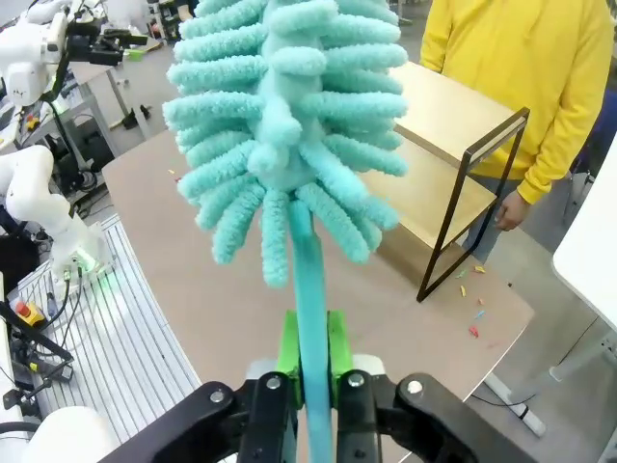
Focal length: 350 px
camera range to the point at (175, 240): 32 inches
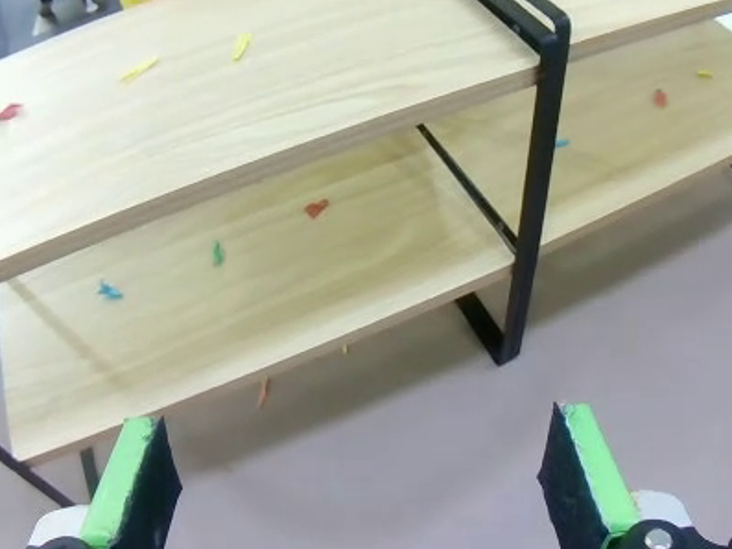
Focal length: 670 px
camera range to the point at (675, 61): 24 inches
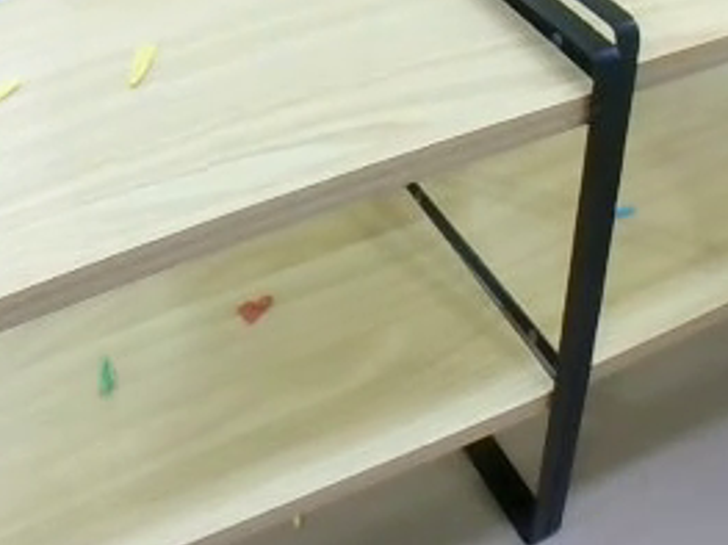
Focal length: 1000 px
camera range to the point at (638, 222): 22 inches
